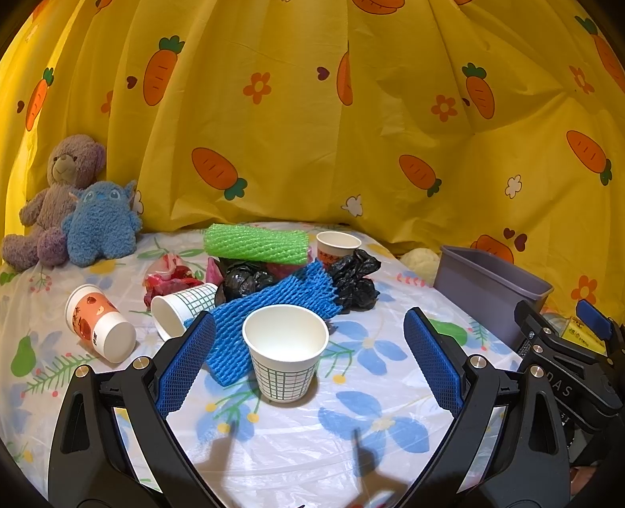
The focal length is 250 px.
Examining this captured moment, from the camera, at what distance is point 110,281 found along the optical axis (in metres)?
0.306

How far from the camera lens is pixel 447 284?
396mm

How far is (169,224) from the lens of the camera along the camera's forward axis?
0.464m

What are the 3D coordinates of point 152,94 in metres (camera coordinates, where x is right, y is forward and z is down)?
(-0.362, 0.366, -0.356)

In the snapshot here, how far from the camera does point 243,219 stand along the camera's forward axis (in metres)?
0.592

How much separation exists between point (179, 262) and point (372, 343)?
28.2cm

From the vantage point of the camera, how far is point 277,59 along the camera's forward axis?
0.403 m

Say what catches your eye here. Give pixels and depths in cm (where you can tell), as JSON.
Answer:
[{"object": "upright white grid-pattern paper cup", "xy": [286, 352], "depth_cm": 21.2}, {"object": "tipped grid cup", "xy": [182, 312], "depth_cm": 20.9}, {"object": "blue foam net", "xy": [274, 296]}, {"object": "green foam net", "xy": [255, 244]}, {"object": "grey bin", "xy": [488, 288], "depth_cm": 31.2}, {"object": "yellow carrot curtain", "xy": [313, 113], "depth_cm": 44.4}]

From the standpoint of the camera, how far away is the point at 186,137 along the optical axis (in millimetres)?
436

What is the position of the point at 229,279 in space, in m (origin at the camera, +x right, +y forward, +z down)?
(-0.085, 0.239, 0.026)

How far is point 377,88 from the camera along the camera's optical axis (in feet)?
1.745

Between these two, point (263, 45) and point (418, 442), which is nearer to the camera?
point (418, 442)

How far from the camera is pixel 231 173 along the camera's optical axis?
0.547m

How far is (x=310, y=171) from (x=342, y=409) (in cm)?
46.1

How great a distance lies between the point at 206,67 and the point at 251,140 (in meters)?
0.221

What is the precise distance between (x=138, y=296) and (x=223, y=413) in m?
0.237

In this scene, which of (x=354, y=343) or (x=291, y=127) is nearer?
(x=354, y=343)

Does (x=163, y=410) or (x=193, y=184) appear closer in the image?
(x=163, y=410)
